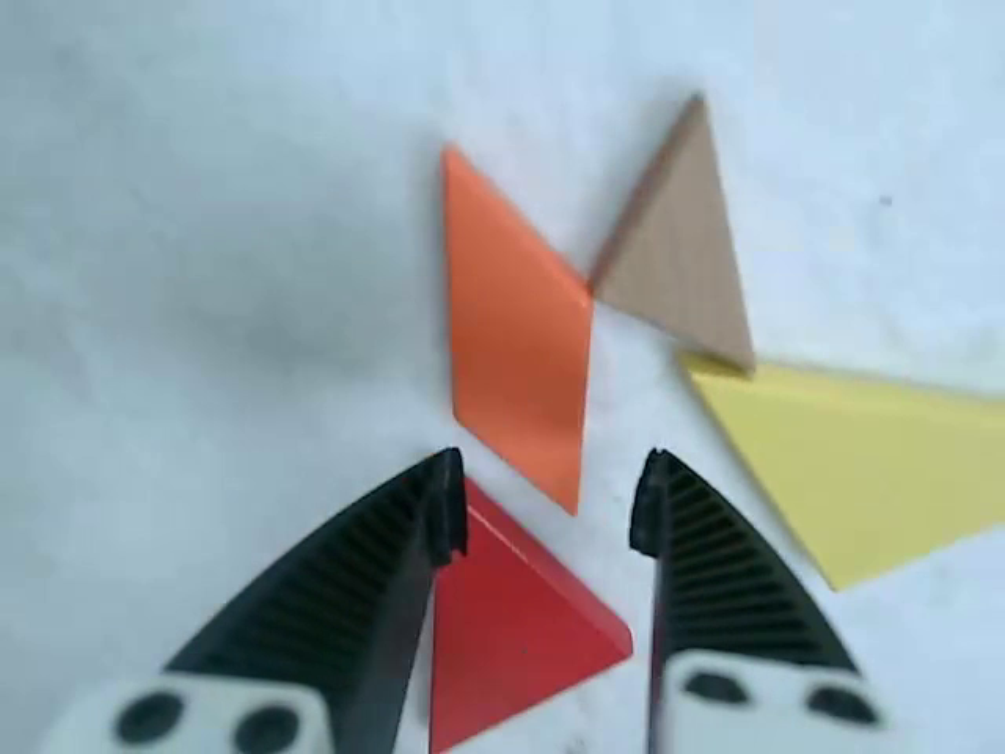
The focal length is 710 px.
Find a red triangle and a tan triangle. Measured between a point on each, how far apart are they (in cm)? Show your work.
Red triangle: at (522, 632), depth ≈ 16.6 cm
Tan triangle: at (668, 270), depth ≈ 11.5 cm
Gap across the image ≈ 8.0 cm
Depth gap = 16.6 - 11.5 = 5.1 cm
Distance = √(gap across the image² + depth gap²) = √(8.0² + 5.1²) = 9.5 cm
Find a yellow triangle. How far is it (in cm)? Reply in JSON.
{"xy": [881, 472], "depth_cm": 13.2}
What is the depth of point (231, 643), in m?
0.085
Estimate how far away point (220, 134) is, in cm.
11.5
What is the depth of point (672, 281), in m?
0.116
